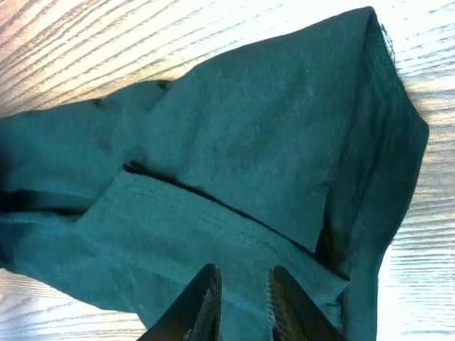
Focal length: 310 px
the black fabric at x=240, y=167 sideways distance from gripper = Left: 0.2 centimeters
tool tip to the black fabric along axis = 9.7 centimeters
